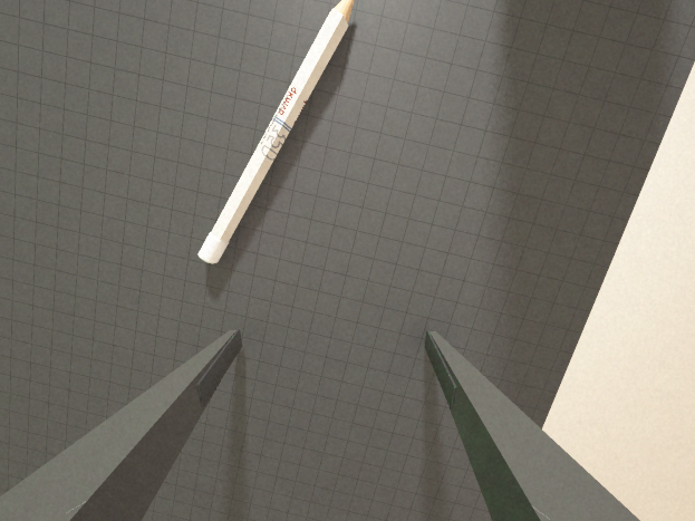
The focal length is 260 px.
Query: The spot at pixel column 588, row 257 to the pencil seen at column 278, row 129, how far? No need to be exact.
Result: About 17 centimetres.
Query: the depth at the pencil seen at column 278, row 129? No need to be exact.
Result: Depth: 12 centimetres.
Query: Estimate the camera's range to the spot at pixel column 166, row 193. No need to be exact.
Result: Depth: 14 centimetres.
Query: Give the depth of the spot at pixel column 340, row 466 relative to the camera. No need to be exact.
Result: I'd say 16 centimetres.
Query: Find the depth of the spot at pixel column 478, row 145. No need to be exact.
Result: Roughly 13 centimetres.
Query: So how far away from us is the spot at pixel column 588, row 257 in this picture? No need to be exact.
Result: Approximately 13 centimetres.
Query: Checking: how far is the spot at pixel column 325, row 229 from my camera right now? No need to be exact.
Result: Around 14 centimetres.
